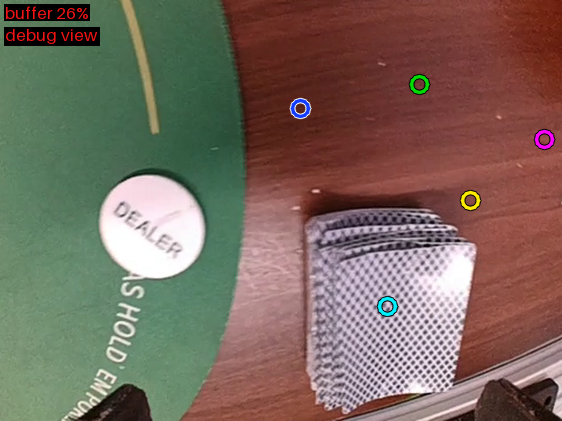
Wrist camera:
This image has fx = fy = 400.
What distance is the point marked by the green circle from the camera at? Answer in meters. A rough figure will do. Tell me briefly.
Looks like 0.16 meters.
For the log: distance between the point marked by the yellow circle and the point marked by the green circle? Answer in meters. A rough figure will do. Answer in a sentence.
They're about 0.06 meters apart.
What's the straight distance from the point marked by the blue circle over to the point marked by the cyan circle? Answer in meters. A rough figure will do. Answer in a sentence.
The distance is about 0.09 meters.
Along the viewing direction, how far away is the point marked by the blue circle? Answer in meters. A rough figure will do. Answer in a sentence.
It's about 0.16 meters away.
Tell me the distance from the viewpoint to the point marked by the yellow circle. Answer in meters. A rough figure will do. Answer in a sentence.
I'd say 0.18 meters.
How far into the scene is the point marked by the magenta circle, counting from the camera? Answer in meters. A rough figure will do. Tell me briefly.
Depth: 0.17 meters.
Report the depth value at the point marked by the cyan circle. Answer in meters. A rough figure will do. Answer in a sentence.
Its depth is about 0.16 meters.
